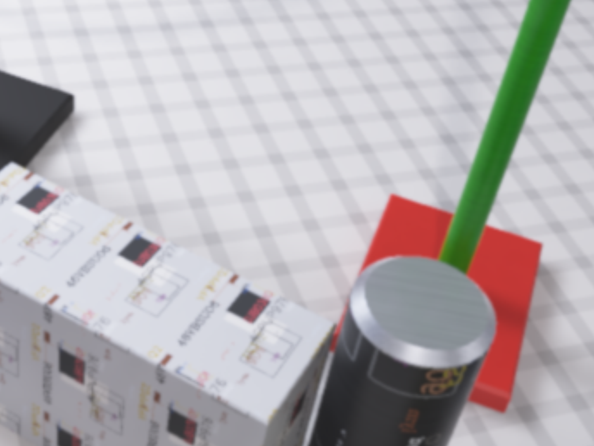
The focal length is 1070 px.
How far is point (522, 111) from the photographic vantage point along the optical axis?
47.7 centimetres

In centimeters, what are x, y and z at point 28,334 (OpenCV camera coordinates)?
(-10.6, 4.4, 42.1)

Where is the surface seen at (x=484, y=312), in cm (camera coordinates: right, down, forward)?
(6.7, 3.2, 38.3)

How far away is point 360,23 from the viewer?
30.22 inches

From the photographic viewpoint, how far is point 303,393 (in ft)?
1.374

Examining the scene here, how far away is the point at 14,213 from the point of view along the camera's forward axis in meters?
0.436

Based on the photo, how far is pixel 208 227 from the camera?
0.587m

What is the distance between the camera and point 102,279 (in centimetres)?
41.8

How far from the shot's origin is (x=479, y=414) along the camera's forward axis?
0.523m

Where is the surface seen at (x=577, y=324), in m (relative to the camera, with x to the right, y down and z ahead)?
(0.150, 0.054, 0.579)

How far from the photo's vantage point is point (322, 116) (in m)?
0.678

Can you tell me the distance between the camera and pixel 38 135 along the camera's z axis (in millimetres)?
600
